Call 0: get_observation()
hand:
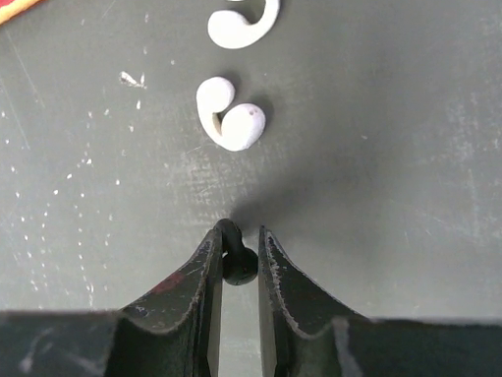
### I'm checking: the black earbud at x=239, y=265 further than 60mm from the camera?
Yes.

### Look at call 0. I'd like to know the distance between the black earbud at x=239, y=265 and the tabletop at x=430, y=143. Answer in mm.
Roughly 80mm.

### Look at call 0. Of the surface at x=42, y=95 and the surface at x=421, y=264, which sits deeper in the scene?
The surface at x=42, y=95.

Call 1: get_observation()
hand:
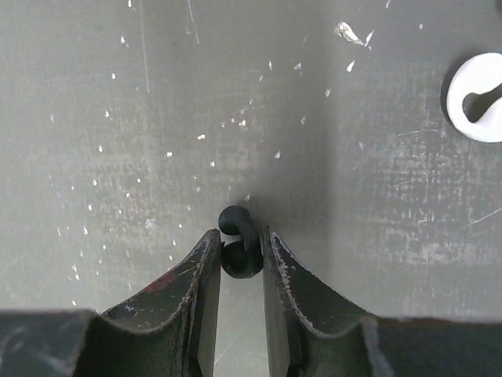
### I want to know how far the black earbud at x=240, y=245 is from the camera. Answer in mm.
Roughly 150mm.

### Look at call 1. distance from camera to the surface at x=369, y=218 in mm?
Roughly 143mm.

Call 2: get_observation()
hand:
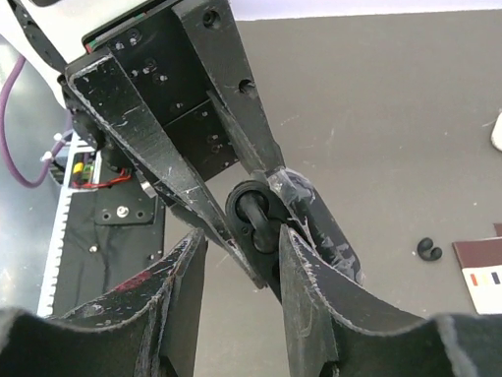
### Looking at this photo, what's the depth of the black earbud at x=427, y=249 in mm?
Roughly 431mm.

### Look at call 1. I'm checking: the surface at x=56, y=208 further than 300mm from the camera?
No.

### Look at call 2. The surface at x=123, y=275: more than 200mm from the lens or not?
Yes.

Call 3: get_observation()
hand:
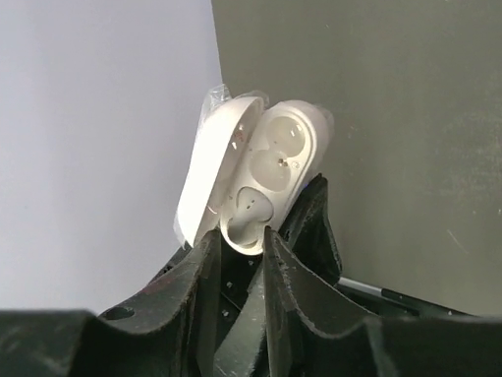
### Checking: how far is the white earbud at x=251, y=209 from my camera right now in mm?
Roughly 146mm.

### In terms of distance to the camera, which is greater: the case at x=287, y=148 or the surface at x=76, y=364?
The case at x=287, y=148.

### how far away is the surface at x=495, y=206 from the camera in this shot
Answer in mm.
Roughly 321mm.

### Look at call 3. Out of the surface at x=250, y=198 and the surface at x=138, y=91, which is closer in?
The surface at x=250, y=198.

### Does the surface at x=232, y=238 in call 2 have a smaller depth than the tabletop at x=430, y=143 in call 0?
No.

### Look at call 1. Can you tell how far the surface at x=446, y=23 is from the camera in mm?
Roughly 123mm.

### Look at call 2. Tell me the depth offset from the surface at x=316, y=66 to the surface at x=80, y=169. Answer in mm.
Roughly -83mm.

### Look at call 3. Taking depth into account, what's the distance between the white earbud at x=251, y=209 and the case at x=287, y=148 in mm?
Roughly 28mm.

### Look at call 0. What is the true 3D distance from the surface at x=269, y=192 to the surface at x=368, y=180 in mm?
Roughly 38mm.

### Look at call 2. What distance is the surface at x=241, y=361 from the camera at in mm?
Roughly 387mm.

